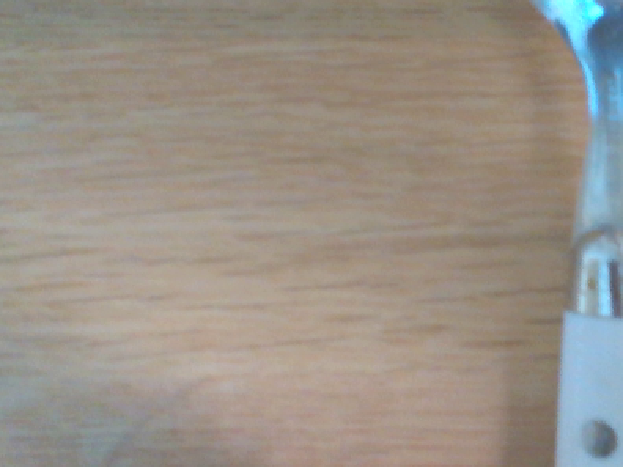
Question: What's the depth to the spoon at (614, 194) in centimetres? No need to be exact.
Answer: approx. 13 cm

Question: How far does the camera sit from the surface at (156, 434) in centimetres? No need to be exact.
Answer: approx. 15 cm

Question: So how far away from us is the surface at (180, 109) in this picture in centimetres? No need to be exact.
Answer: approx. 14 cm

